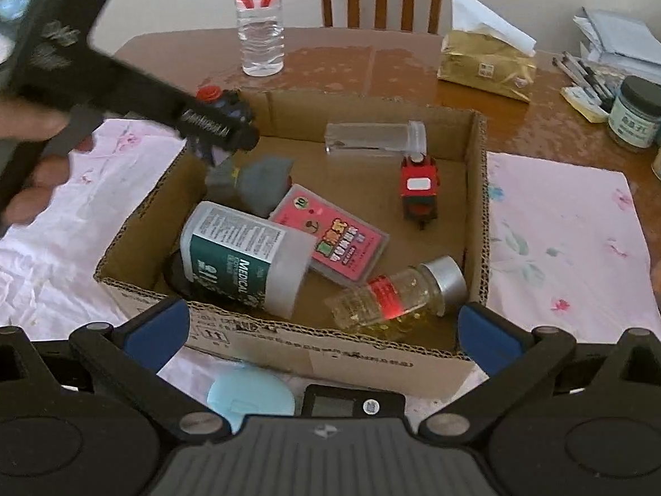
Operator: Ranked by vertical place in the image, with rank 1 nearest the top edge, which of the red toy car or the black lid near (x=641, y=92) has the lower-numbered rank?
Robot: The black lid.
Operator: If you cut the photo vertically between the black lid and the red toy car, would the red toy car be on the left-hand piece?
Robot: Yes.
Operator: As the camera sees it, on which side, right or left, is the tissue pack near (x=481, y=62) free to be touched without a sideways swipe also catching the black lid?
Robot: Left.
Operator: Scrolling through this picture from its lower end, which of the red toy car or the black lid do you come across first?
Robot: The red toy car.
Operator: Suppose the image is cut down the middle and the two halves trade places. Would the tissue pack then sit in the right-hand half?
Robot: No.
